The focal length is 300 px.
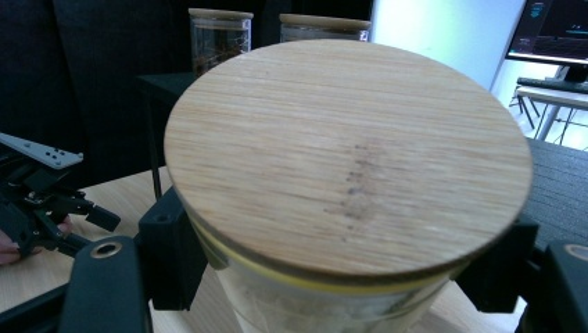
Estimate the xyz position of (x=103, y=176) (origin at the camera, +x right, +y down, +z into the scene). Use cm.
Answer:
(-79.6, 4.6, 125.6)

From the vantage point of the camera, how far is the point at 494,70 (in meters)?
1.479

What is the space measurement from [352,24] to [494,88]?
5.604ft

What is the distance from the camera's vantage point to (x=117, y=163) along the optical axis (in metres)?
1.277

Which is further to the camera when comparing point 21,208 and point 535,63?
point 535,63

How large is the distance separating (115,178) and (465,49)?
1786 millimetres

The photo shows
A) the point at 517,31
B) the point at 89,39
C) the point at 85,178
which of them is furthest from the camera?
the point at 517,31

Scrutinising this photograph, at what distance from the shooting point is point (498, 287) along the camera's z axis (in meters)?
0.069

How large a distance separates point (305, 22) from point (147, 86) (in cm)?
25.8

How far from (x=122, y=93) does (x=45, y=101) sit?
251 millimetres

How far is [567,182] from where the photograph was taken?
198 mm

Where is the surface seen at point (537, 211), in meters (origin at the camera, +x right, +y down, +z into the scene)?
(0.132, 0.025, 0.162)

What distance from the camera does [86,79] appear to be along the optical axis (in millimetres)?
1090

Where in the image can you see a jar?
(333,276)

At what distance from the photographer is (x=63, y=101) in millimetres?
1065

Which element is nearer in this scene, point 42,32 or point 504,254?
point 504,254

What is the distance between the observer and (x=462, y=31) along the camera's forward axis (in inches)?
59.72

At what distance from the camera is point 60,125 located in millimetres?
1084
